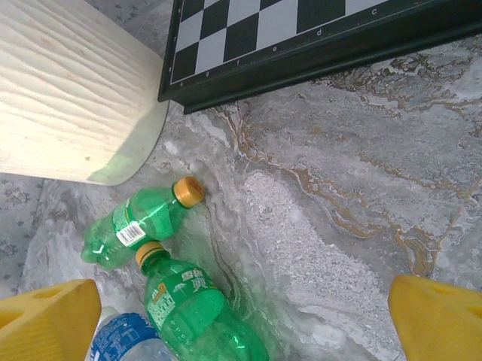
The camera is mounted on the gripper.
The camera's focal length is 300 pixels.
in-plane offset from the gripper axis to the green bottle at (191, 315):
left by 4.0 cm, down by 11.9 cm
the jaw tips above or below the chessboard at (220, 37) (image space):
below
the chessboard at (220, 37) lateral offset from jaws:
left by 2.2 cm
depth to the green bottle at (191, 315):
22.6 cm
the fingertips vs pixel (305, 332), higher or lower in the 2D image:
higher
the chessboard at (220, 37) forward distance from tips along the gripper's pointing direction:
25.8 cm
